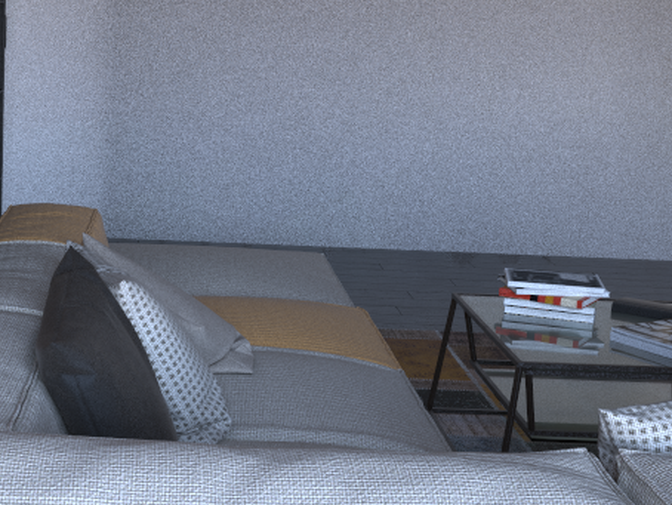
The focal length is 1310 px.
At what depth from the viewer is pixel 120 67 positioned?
6548 millimetres

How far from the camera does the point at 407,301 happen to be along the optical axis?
5.71 meters

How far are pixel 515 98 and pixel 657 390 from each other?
3.17m

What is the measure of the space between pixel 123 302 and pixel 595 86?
192 inches

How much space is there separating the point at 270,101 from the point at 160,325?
4311 millimetres

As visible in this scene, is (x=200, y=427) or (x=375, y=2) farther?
(x=375, y=2)

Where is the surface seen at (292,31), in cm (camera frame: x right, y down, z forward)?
(-22, -111, 662)

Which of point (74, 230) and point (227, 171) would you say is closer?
point (74, 230)

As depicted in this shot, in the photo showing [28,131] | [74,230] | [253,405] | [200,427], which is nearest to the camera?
[200,427]

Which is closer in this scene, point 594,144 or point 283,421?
point 283,421

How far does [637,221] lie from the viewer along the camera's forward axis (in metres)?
7.03

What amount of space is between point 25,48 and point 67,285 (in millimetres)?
4387

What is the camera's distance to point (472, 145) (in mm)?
6845

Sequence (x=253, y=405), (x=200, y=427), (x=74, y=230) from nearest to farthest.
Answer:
(x=200, y=427), (x=253, y=405), (x=74, y=230)

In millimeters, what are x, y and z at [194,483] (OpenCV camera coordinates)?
(-177, 289, 1637)

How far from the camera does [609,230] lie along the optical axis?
276 inches

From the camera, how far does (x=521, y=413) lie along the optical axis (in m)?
3.56

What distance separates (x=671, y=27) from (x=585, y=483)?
5.48 metres

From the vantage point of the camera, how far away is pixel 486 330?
3568 millimetres

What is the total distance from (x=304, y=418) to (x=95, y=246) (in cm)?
71

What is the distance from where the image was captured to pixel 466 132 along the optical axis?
6831mm

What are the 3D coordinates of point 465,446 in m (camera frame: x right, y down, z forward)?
(0.37, 0.56, 3.85)

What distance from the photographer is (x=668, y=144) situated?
697 centimetres
